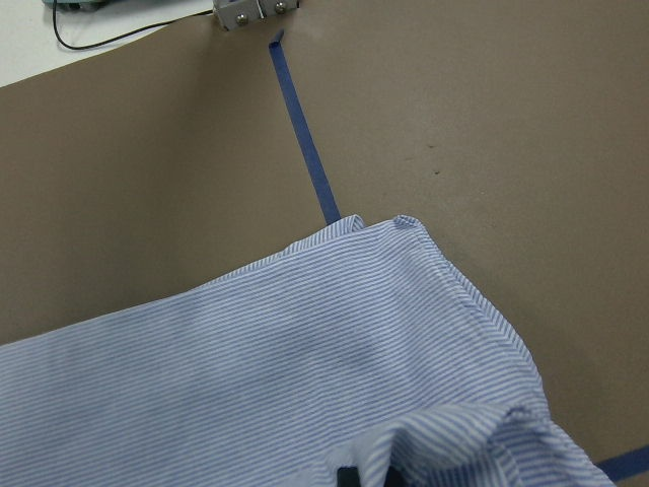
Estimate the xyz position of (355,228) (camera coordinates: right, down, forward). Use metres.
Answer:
(0.019, -0.008, 0.293)

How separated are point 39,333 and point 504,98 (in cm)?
34.0

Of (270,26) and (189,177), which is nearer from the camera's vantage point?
(189,177)

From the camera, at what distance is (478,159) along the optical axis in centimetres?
30.5

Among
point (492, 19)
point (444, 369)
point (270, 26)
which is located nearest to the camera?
point (444, 369)

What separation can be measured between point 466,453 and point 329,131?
0.23 m

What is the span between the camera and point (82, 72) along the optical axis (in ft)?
1.27

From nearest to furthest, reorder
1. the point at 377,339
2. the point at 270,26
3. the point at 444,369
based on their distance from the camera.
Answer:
the point at 444,369 → the point at 377,339 → the point at 270,26

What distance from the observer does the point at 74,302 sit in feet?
0.97

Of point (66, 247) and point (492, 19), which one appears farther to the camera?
point (492, 19)

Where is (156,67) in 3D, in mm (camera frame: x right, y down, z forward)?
(-136, -141, 379)

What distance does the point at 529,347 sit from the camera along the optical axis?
0.25 m

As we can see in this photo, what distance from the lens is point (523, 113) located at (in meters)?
0.32

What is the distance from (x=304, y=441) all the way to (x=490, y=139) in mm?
219

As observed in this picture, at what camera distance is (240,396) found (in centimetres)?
25.3

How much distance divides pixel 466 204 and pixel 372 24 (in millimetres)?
174

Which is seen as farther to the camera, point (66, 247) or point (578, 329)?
point (66, 247)

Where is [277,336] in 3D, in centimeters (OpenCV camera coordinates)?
(-2.7, 5.4, 26.6)

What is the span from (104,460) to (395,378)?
0.16m

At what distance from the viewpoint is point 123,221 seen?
31.8 centimetres

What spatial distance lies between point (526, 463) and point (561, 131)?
0.707 feet

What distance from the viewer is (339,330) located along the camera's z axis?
26.5 centimetres

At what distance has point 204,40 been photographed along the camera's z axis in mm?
385
